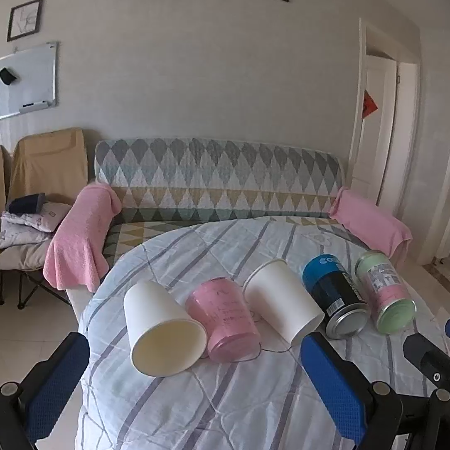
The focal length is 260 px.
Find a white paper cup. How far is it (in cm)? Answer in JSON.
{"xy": [168, 342], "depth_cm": 22.0}
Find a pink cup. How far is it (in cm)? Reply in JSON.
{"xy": [216, 302], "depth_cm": 24.3}
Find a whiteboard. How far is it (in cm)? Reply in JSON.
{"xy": [31, 92], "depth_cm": 102.7}
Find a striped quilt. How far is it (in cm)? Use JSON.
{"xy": [211, 445], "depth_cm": 17.0}
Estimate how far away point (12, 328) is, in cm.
107.9
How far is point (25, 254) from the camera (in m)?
0.998
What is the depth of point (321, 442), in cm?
16.3
